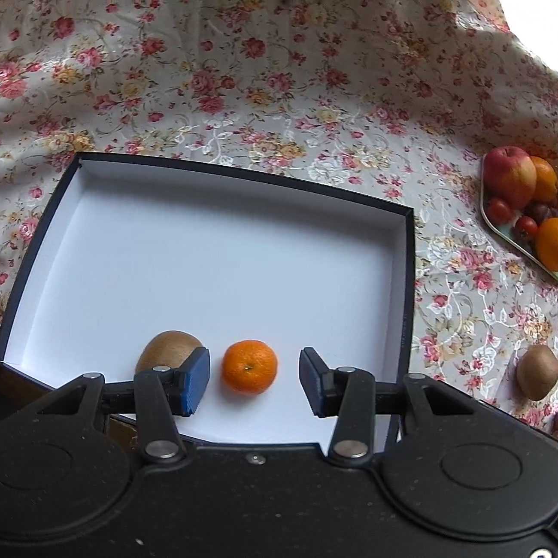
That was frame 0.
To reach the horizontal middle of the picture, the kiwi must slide right.
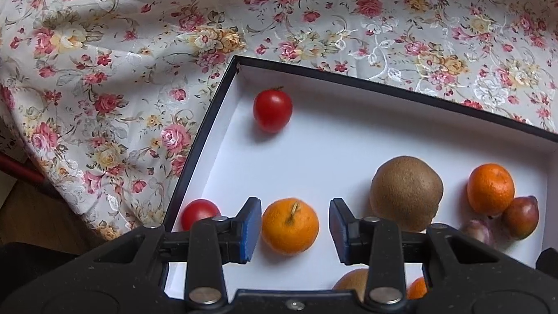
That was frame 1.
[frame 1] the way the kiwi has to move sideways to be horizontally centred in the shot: left.
